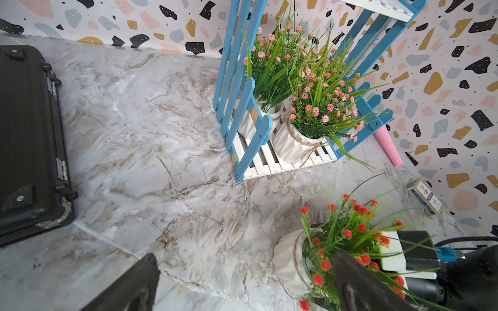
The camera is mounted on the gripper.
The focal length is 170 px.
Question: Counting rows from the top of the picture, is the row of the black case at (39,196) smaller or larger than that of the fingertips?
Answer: The row number is smaller for the black case at (39,196).

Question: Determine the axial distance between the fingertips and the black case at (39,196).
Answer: Something like 104mm.

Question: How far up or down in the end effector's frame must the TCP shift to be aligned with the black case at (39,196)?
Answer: It's 38mm down in the gripper's frame.

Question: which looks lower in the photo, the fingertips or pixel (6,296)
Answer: Pixel (6,296) is lower in the photo.

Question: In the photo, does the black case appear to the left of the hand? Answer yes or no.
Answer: yes

